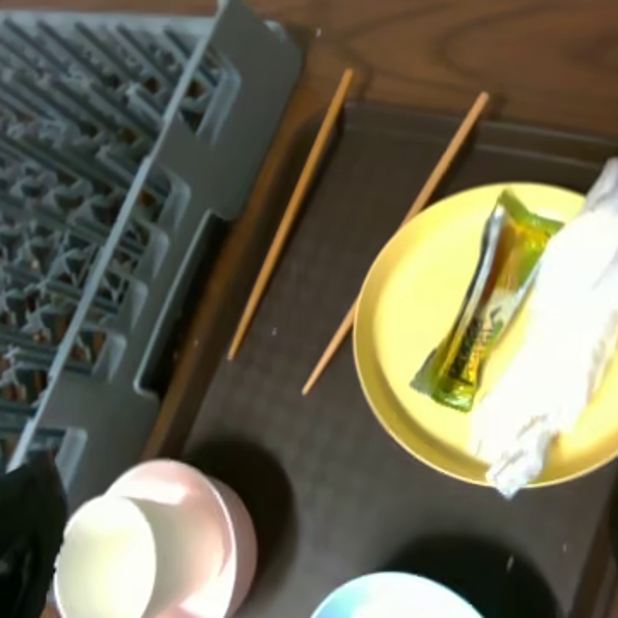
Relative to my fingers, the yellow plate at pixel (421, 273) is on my right.
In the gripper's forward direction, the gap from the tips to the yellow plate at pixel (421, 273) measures 11 in.
